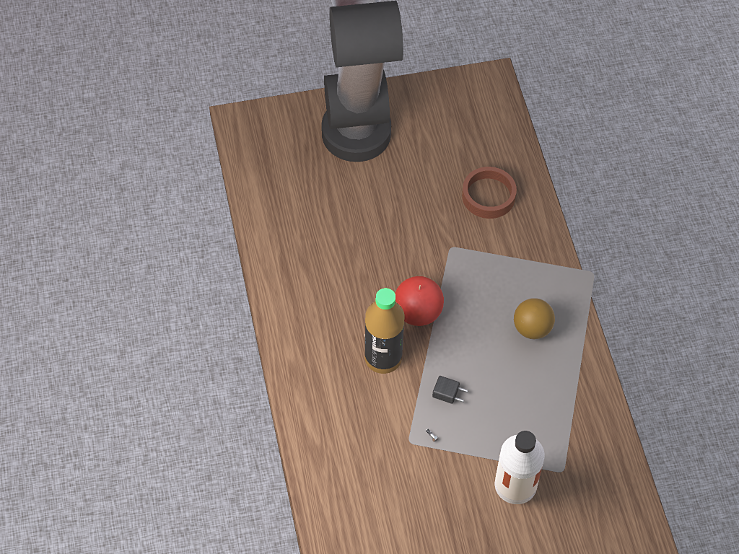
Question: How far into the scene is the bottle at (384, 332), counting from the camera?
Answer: roughly 2.39 m

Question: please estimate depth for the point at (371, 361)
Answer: roughly 2.49 m

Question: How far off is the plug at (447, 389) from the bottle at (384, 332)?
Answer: roughly 0.16 m

